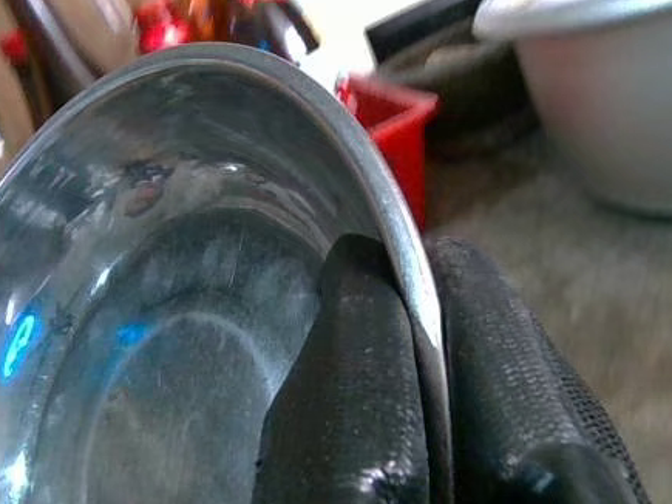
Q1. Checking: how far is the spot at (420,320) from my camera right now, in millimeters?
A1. It's about 72 mm away.

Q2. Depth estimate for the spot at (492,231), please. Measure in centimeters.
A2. 40.3 cm, roughly.

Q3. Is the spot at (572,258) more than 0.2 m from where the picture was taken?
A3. yep

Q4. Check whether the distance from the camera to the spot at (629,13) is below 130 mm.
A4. nope

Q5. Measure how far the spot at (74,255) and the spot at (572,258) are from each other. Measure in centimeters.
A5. The distance is about 25.8 cm.

